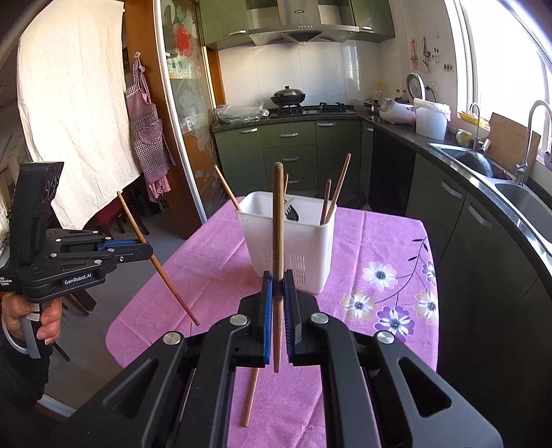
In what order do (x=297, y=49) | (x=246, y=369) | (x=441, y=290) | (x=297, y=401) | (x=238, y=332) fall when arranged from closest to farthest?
(x=238, y=332) < (x=297, y=401) < (x=246, y=369) < (x=441, y=290) < (x=297, y=49)

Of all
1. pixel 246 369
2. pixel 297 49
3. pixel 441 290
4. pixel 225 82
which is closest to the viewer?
pixel 246 369

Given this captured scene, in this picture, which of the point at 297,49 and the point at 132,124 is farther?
the point at 297,49

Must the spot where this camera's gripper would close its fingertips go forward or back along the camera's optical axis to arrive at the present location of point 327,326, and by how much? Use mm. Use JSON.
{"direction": "back", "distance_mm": 56}

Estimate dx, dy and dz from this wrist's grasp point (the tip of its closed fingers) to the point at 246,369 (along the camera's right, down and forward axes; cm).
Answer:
(-4.3, 17.3, 13.2)

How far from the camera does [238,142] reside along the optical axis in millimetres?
1731

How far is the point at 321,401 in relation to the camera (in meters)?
0.21

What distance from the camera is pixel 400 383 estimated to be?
42 mm

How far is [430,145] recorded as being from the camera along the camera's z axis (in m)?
0.76

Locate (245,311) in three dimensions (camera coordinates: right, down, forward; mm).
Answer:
(-13, 38, 91)

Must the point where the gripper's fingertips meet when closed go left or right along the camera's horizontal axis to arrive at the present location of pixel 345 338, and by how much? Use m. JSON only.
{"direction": "right", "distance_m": 0.024}

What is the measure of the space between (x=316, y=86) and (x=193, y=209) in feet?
5.61

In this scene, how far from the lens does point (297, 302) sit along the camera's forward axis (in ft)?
0.30

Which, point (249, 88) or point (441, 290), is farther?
point (249, 88)

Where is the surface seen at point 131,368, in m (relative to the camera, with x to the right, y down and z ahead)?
(-0.048, 0.048, 0.047)

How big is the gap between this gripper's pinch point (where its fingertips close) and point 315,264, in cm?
18.9

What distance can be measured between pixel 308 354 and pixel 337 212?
0.52m

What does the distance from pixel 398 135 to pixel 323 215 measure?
102.8 cm

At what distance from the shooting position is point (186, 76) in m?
1.18

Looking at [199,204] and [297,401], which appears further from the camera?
[199,204]

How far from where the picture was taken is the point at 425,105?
31.89 inches

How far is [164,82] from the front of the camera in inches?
36.36

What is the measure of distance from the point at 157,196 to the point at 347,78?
2.13 metres

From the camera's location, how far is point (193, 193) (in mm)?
1388

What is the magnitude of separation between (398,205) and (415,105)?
2.073 feet

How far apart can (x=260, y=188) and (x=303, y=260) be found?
1.76m

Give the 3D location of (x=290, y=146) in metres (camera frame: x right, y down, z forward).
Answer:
(0.138, -0.696, 1.730)
